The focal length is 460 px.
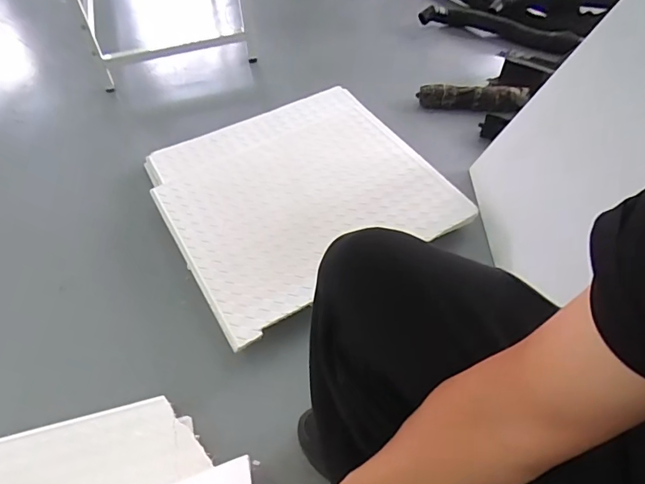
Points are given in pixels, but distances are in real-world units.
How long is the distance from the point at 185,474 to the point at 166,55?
49.81 inches

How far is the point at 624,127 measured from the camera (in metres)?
1.067

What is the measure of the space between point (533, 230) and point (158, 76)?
4.135 feet

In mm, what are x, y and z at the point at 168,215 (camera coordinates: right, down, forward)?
(-350, -59, 1028)

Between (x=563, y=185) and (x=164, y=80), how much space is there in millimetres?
1262

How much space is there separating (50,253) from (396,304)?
174.4 cm

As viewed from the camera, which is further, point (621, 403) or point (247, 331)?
point (247, 331)

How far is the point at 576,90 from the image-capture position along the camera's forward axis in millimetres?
1002

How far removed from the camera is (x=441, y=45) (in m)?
1.719

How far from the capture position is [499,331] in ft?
1.352

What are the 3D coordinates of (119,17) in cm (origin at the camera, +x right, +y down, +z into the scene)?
(-100.8, -110.8, 227.5)

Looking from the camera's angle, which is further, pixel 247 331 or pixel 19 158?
pixel 19 158

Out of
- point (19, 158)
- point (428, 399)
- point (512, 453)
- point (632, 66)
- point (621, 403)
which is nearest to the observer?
point (621, 403)

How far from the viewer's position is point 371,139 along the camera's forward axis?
3.785 ft

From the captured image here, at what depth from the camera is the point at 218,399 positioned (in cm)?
77.9

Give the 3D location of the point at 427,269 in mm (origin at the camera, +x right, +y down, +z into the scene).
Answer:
(103, 28, 454)

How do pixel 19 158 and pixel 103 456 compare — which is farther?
pixel 19 158

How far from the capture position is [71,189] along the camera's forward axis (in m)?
1.590

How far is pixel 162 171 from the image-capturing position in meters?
1.123

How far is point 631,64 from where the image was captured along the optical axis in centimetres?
96.9

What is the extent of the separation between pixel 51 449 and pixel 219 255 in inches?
17.69

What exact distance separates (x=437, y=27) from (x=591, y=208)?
0.883 metres

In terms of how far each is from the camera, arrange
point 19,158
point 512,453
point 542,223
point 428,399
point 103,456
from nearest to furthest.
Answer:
point 512,453, point 428,399, point 103,456, point 542,223, point 19,158
